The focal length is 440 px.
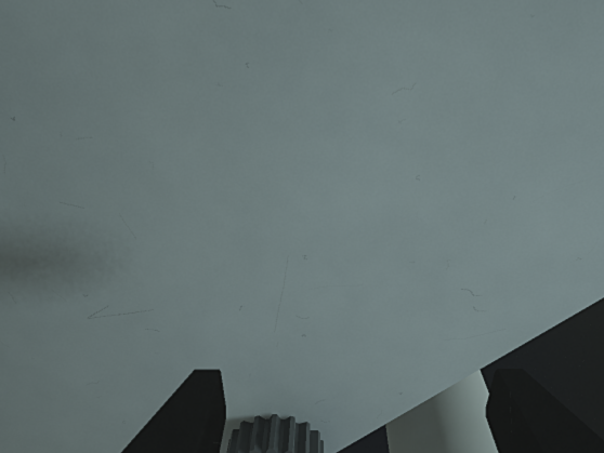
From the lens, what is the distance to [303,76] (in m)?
0.14

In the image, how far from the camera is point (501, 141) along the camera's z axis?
15.0 cm

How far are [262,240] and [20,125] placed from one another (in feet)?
0.31

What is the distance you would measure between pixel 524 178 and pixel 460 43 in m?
0.06

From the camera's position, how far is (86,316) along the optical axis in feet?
0.66

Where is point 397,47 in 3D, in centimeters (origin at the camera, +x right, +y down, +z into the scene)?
(3.0, -5.7, 13.6)

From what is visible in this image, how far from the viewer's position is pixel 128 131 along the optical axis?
0.15m

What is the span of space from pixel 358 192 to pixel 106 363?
0.15 meters

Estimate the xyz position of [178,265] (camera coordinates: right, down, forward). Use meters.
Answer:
(-0.052, 0.016, 0.185)

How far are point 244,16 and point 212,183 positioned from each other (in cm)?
5.9

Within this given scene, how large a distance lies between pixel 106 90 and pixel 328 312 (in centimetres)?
12.3

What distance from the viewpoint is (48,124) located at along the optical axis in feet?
0.51

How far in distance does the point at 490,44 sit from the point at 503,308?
113mm

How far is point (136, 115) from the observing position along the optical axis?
5.97 inches

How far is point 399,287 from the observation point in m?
0.19

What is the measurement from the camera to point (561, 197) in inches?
6.31

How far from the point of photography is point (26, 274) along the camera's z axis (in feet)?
0.62

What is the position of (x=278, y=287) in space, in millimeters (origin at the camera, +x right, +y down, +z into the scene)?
(-10, 26, 189)
